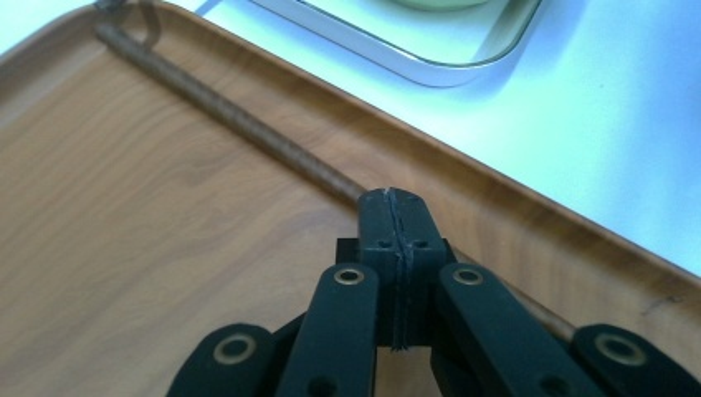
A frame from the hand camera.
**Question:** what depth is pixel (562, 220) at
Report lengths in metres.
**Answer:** 0.11 m

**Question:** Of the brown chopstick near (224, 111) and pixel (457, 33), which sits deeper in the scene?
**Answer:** pixel (457, 33)

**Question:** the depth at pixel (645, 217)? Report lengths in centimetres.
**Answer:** 12 cm

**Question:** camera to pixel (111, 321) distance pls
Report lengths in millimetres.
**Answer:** 99 mm

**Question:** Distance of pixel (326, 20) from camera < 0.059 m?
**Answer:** no

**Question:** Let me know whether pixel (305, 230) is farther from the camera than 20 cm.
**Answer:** no

